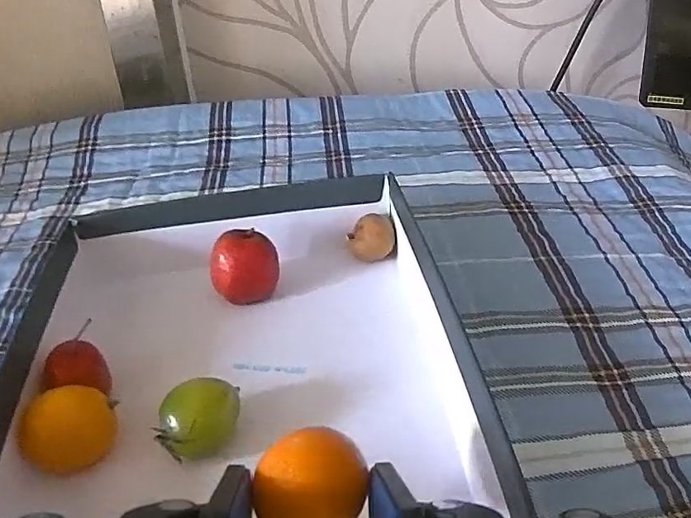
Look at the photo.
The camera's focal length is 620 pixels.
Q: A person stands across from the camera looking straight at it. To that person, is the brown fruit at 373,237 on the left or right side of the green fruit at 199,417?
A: left
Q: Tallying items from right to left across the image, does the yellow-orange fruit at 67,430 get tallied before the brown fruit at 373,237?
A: no
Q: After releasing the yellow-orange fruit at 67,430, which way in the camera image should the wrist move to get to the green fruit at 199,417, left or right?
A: right
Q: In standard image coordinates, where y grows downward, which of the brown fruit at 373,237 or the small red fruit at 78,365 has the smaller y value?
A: the brown fruit
